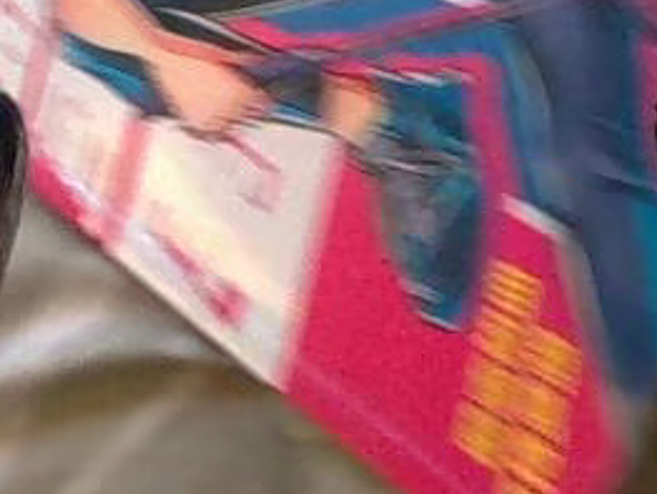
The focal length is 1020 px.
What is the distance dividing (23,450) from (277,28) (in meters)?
0.093

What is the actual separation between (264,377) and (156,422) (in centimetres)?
2.3

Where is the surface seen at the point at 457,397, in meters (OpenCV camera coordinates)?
(0.020, 0.023, 0.162)

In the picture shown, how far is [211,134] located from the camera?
0.191 metres

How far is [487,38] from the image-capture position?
0.541ft

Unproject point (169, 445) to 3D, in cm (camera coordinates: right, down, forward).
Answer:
(-2.9, 3.5, 18.5)

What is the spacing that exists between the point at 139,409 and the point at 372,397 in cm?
4.6

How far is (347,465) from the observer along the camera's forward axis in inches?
6.86

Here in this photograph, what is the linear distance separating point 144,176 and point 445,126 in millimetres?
63

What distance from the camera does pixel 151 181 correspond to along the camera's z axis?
196mm

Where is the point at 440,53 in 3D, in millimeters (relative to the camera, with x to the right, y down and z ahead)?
(19, -33, 169)

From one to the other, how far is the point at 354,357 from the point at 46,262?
0.071m

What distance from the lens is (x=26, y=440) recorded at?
197 mm

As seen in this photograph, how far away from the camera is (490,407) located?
0.160m

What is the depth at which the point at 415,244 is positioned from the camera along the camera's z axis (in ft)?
0.551

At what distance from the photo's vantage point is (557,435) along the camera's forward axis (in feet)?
0.508

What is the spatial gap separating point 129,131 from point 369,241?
2.36 inches

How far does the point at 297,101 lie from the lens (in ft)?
0.601
